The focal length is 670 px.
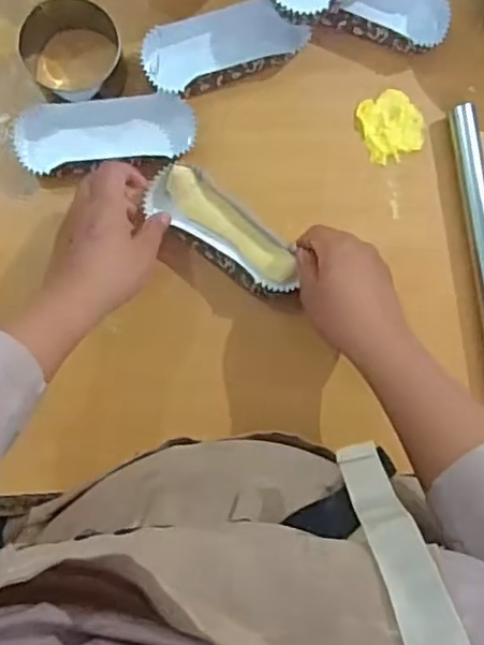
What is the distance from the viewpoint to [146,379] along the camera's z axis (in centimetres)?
57.1

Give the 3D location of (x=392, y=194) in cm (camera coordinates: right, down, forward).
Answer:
(13.4, -11.4, 59.0)

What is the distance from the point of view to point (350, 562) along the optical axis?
0.809 ft

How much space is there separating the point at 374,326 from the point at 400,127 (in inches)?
8.74

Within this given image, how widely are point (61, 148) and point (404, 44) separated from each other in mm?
317

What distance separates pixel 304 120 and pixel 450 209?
6.00 inches

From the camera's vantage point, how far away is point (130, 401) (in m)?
0.57

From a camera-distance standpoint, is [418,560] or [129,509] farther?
[129,509]

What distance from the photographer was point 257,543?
262 millimetres

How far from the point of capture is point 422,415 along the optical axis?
44.8 cm

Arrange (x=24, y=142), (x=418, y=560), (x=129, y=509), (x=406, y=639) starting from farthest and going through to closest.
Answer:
(x=24, y=142)
(x=129, y=509)
(x=418, y=560)
(x=406, y=639)

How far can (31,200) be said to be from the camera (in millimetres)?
577

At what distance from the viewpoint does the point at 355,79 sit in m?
0.59

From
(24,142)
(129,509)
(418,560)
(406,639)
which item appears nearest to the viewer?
(406,639)

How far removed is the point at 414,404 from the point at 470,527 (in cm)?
8.8

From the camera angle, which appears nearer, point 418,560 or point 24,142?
point 418,560

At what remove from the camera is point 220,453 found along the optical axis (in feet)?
1.41

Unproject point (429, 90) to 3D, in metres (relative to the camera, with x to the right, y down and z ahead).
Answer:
(0.172, -0.212, 0.602)

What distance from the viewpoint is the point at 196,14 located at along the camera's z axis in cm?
58.3

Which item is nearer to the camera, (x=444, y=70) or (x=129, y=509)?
(x=129, y=509)

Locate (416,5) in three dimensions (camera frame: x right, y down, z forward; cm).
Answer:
(15.9, -28.8, 59.6)

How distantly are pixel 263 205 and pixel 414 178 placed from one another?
13.7 centimetres

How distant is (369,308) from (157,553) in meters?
0.28
